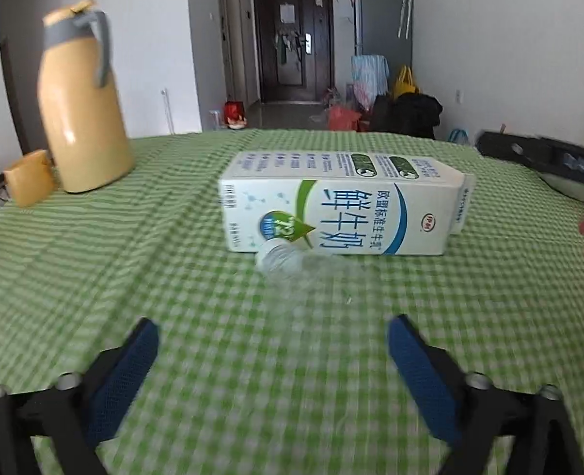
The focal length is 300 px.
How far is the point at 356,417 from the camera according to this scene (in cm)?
14.0

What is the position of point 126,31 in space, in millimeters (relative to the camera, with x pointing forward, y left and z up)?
(1985, 1521, 1957)

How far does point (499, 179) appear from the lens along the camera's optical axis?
15.72 inches

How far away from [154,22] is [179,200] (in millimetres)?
2695

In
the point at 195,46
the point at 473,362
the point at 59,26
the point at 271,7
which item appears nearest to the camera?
the point at 473,362

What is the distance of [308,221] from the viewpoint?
235 millimetres

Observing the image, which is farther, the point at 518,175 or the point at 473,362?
the point at 518,175

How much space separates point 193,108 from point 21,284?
263.1cm

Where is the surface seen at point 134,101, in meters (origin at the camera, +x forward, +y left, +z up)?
(2.422, 1.536, 1.353)

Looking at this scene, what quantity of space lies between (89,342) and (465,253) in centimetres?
32.8

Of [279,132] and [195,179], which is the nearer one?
[195,179]

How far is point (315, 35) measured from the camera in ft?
12.22

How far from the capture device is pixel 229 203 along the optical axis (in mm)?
231

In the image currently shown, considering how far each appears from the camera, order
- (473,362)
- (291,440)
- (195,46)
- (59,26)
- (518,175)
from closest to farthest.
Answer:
(291,440), (473,362), (59,26), (518,175), (195,46)

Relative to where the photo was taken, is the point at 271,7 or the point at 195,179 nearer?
the point at 195,179

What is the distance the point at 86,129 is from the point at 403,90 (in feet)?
8.89

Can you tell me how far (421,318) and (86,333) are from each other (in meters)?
0.25

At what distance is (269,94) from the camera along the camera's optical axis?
4.36 m

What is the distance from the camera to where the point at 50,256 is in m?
0.25

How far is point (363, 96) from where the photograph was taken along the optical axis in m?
2.35

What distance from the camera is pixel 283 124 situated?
3.27 m

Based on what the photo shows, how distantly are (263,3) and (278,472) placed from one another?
4.95m

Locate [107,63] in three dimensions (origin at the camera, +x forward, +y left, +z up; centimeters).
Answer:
(30.9, 25.6, 24.8)
